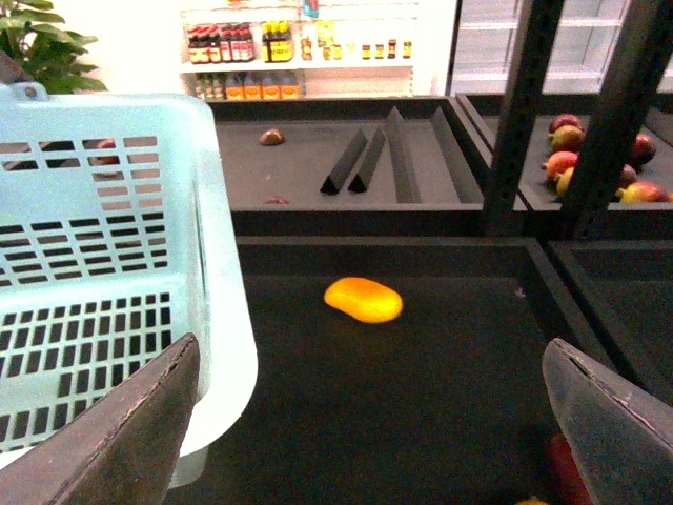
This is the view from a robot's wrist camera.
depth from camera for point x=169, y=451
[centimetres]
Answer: About 8.5 cm.
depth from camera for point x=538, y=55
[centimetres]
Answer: About 58.4 cm.
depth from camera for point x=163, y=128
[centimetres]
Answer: About 33.8 cm.
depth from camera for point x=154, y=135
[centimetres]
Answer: About 33.9 cm.
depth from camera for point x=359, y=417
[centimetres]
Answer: About 51.8 cm.
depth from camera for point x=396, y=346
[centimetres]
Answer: About 61.1 cm.
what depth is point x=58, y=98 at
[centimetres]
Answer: About 31.2 cm.
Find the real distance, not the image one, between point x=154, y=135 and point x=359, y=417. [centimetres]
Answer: About 38.9 cm.
